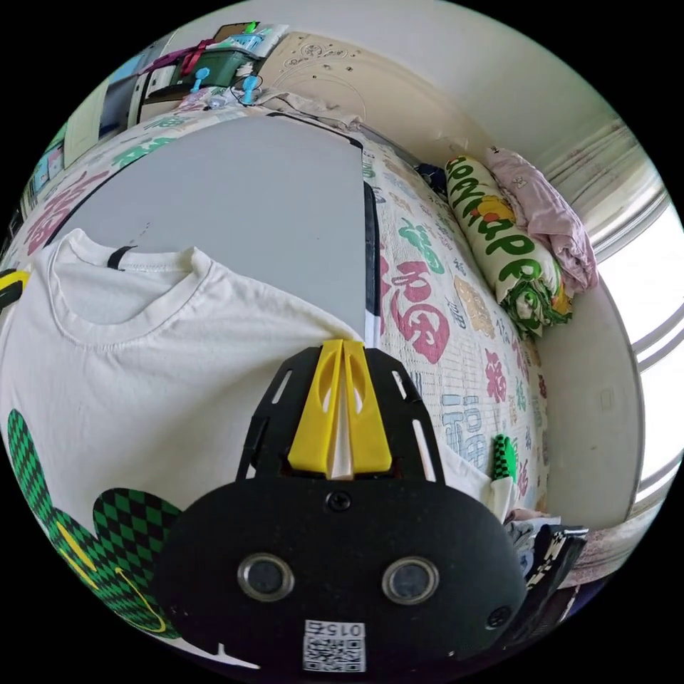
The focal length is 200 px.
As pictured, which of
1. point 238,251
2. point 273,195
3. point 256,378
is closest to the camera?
point 256,378

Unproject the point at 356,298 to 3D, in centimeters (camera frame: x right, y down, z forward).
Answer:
(2.0, -7.1, 27.7)

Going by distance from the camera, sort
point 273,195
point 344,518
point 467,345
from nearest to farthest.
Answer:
point 344,518
point 273,195
point 467,345

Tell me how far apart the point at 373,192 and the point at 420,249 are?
239mm

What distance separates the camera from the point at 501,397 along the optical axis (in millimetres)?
457

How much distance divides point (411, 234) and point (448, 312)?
25.5 cm

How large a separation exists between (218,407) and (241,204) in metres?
0.298

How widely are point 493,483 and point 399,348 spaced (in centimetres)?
39.4

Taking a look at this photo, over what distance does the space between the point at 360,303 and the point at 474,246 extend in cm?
94.8

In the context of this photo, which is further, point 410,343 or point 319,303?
point 410,343

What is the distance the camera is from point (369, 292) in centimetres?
29.6

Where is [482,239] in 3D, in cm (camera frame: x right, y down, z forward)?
(68.5, -53.3, 74.9)

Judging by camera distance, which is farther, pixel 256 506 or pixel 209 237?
pixel 209 237

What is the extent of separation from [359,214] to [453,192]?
3.907 ft

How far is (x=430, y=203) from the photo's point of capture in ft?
2.739

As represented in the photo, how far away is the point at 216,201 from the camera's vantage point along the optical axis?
0.224 metres

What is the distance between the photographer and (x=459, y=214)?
910 mm

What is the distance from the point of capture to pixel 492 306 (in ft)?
2.280

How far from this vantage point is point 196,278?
0.162 metres

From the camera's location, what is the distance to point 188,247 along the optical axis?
0.596ft

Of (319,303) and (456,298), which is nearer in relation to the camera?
(319,303)

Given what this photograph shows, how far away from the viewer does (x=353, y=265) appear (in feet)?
0.982

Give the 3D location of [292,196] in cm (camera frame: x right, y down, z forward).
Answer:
(-9.3, -28.2, 30.2)
